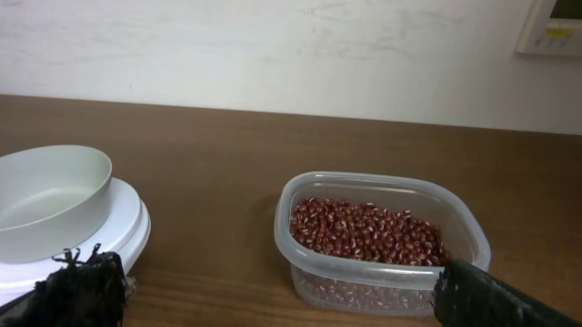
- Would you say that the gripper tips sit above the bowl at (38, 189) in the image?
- no
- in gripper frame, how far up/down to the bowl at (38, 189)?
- down: 9.2 cm
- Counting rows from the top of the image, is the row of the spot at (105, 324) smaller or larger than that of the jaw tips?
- larger
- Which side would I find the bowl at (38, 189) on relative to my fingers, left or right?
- left
